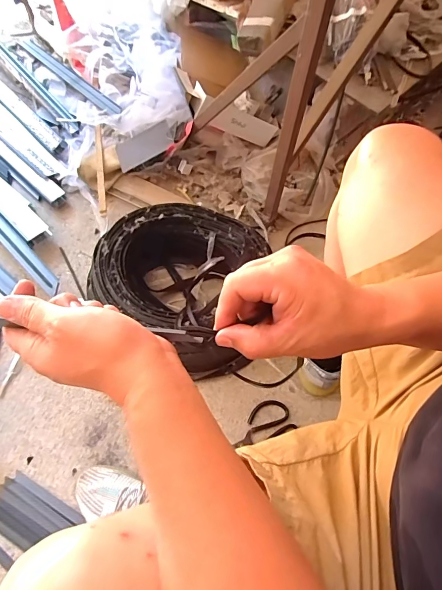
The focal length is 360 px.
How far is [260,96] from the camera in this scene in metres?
1.131

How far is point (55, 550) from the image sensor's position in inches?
10.13

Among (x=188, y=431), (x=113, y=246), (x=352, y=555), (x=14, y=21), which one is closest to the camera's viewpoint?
(x=188, y=431)

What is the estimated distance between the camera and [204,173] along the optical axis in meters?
1.056

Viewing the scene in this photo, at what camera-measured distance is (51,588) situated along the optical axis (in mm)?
235

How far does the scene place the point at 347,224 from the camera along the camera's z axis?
50.1 centimetres

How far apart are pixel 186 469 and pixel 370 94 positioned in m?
1.020

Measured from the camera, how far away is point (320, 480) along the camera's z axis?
1.238 feet

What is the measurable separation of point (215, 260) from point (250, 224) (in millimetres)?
195

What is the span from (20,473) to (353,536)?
0.675 metres

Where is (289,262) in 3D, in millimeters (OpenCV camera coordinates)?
(54, -25, 286)

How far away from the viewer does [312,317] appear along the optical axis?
28.5 centimetres

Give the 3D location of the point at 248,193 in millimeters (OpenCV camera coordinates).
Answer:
(79, -290, 1037)

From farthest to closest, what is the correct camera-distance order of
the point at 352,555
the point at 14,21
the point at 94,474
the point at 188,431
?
the point at 14,21, the point at 94,474, the point at 352,555, the point at 188,431

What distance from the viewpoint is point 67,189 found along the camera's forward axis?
3.373 ft

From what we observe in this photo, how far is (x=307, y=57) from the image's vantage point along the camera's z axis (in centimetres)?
60.8

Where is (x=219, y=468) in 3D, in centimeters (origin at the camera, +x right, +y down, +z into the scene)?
(-0.1, 12.2, 25.6)

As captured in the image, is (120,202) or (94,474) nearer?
(94,474)

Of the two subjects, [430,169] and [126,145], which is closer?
[430,169]

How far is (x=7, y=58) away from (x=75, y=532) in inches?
57.32

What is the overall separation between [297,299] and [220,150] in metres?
0.895

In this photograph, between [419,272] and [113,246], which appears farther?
[113,246]

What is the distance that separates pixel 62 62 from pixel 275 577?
4.936ft
